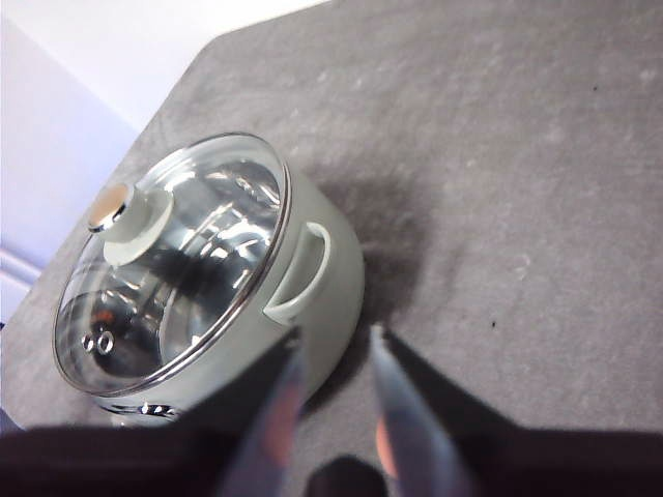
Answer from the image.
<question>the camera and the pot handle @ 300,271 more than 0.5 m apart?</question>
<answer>no</answer>
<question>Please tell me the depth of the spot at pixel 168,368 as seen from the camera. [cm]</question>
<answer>That's 30.1 cm.</answer>
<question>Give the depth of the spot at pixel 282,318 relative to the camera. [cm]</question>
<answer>About 31.1 cm.</answer>
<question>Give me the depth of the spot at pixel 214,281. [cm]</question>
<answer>Roughly 48.1 cm.</answer>
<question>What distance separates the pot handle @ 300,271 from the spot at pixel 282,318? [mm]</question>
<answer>Just about 34 mm.</answer>
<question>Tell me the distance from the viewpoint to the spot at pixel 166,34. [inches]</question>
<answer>Looks like 40.7 in.</answer>
